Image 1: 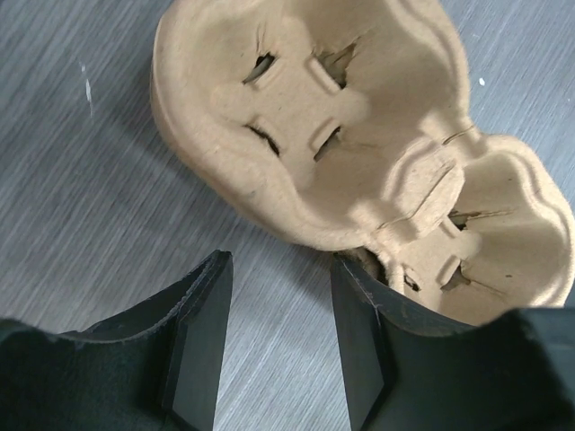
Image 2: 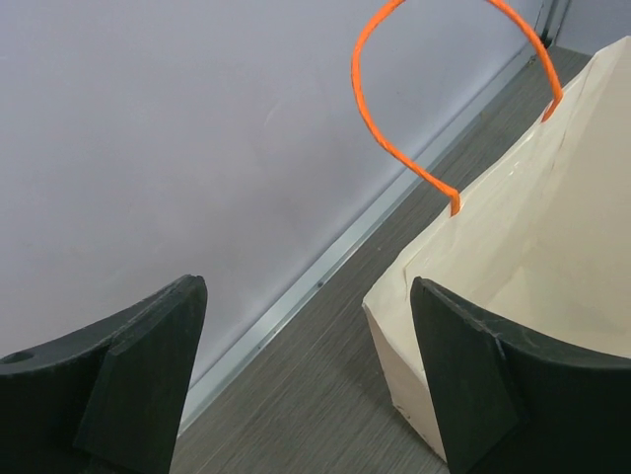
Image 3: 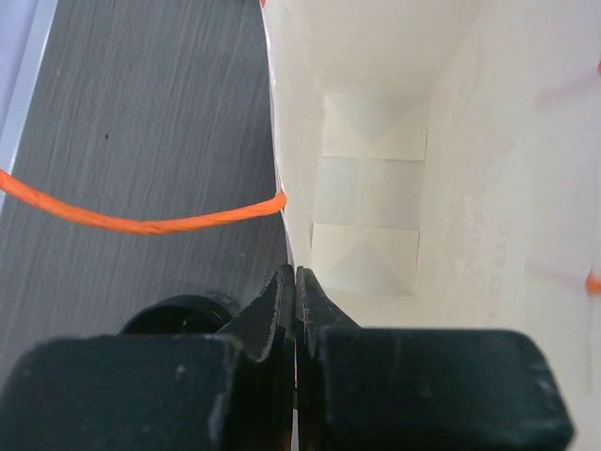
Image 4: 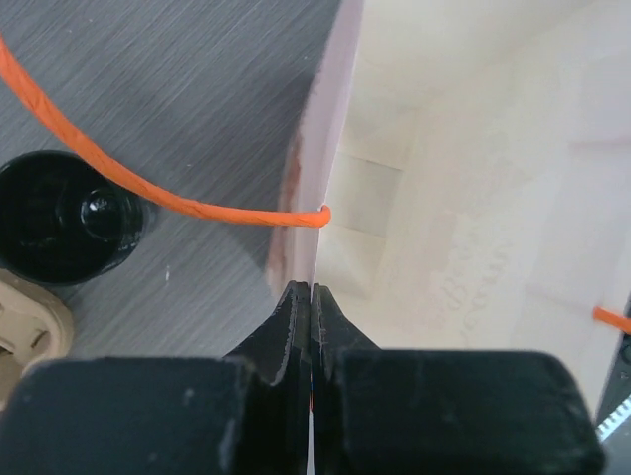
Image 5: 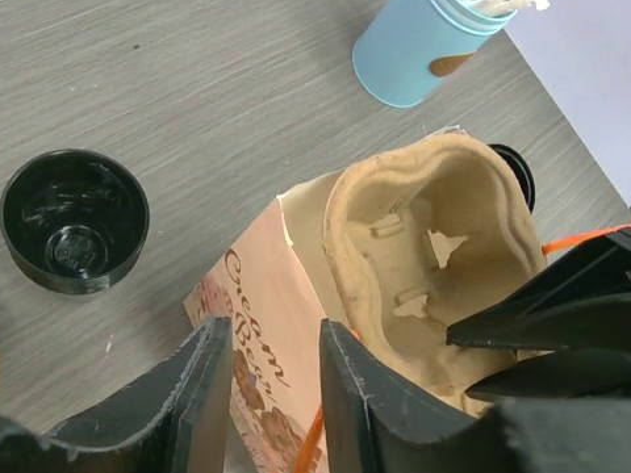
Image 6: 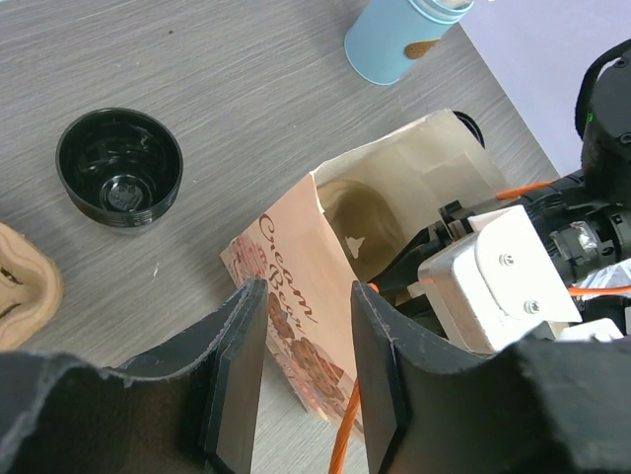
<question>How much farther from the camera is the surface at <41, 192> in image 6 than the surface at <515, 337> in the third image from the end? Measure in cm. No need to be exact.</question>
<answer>19</answer>
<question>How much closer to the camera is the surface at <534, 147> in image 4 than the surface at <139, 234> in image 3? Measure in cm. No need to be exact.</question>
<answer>19</answer>
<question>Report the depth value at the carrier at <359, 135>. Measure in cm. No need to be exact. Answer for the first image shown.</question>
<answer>16</answer>
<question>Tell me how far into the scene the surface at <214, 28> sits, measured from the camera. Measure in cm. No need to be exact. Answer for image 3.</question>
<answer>39</answer>
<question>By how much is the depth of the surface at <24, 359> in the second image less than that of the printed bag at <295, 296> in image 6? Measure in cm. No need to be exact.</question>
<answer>19</answer>
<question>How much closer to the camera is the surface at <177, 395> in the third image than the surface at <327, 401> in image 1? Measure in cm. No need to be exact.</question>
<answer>20</answer>
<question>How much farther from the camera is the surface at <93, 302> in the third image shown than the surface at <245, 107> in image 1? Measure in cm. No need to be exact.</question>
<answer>24</answer>
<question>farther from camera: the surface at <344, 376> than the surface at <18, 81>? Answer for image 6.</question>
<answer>No.</answer>
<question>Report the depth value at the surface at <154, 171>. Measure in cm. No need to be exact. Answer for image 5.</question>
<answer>48</answer>
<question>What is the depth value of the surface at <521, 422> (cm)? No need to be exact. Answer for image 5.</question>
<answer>3</answer>
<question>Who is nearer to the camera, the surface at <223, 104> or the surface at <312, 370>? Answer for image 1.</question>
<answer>surface at <223, 104></answer>
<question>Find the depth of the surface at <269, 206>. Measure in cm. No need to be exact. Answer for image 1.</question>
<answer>12</answer>
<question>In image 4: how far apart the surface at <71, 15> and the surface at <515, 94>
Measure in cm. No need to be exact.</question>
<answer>38</answer>
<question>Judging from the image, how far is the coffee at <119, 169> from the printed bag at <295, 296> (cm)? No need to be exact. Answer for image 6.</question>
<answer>23</answer>
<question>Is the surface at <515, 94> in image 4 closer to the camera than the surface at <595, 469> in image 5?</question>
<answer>No.</answer>
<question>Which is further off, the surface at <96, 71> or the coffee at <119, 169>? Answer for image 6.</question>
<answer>surface at <96, 71></answer>
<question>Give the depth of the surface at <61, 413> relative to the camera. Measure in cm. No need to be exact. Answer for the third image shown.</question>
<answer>3</answer>
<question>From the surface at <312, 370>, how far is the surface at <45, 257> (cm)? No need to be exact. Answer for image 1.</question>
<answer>16</answer>
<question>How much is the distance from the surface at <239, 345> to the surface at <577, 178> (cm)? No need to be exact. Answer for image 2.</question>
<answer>37</answer>
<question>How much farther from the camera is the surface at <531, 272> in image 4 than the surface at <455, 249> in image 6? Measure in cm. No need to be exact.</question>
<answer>4</answer>
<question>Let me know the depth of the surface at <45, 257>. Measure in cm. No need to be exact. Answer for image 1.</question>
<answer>16</answer>
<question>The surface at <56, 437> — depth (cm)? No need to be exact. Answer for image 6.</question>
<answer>3</answer>
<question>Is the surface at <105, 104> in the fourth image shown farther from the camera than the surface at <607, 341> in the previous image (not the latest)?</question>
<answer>Yes.</answer>
